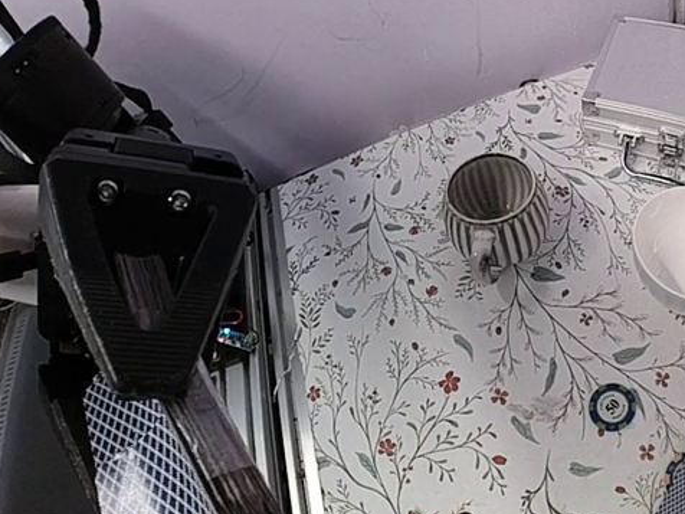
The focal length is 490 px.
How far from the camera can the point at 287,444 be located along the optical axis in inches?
16.96

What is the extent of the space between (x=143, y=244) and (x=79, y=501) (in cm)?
50.5

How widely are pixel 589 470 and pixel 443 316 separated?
0.633 ft

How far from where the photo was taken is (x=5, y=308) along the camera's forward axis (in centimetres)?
79.5

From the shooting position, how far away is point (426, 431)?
38.8cm

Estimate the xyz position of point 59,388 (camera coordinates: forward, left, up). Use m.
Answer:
(0.146, 0.098, -0.044)

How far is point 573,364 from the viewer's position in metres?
0.372

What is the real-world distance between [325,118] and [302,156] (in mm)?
71

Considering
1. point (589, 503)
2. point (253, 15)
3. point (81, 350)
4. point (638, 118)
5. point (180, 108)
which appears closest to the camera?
point (81, 350)

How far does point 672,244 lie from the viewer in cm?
36.5

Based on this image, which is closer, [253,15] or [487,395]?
[487,395]

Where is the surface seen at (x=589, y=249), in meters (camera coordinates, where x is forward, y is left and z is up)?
(0.429, -0.235, 0.009)

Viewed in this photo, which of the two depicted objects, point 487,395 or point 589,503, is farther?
point 487,395

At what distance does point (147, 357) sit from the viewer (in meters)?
0.092

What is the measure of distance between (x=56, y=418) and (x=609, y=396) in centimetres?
37.5

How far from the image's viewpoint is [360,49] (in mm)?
609

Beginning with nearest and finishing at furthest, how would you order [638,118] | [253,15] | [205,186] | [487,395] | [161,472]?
1. [161,472]
2. [205,186]
3. [487,395]
4. [638,118]
5. [253,15]

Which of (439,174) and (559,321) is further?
(439,174)

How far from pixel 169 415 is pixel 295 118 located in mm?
625

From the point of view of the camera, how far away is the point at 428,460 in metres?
0.372

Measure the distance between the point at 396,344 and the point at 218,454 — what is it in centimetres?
37.6

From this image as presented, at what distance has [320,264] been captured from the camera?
1.794 feet

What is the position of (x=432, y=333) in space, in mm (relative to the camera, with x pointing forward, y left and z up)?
(443, -83, -69)
